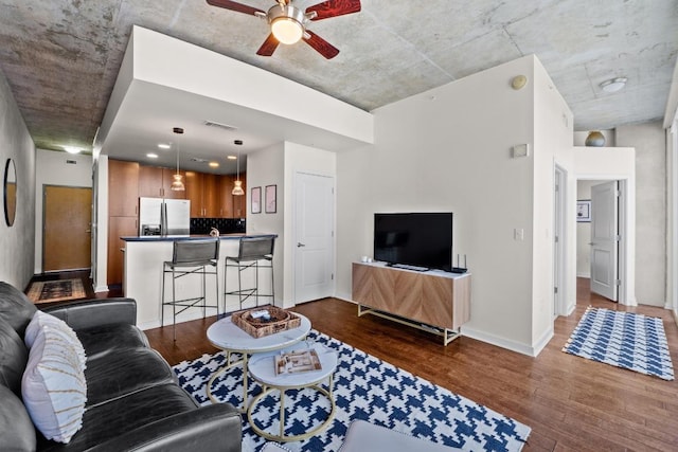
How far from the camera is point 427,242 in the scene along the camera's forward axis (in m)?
3.68

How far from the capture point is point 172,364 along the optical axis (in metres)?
2.71

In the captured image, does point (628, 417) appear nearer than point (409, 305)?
Yes

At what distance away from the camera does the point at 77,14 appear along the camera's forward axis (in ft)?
8.03

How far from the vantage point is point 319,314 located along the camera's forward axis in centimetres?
421

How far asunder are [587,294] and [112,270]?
27.7ft

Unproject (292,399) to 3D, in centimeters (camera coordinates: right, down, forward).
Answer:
(-32, 122, 219)

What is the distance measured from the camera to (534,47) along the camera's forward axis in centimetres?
293

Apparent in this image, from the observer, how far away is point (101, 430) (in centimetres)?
123

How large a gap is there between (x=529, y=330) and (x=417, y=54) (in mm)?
2916

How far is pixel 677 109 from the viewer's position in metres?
3.71

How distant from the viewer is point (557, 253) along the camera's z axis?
4.15 m

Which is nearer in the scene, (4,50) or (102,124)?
(4,50)

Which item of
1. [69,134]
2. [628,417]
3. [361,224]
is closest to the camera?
[628,417]

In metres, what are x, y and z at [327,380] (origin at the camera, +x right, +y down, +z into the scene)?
(-0.09, 1.23, 2.46)

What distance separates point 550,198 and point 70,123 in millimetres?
7124

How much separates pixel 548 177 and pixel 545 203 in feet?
1.01

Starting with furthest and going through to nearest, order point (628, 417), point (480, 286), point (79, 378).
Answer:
point (480, 286) → point (628, 417) → point (79, 378)

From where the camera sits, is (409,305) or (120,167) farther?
(120,167)

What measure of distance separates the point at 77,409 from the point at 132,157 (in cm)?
570

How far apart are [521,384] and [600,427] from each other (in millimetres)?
533

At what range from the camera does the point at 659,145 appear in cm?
474

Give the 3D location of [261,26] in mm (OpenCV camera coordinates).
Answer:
(-654, -1673, 2609)
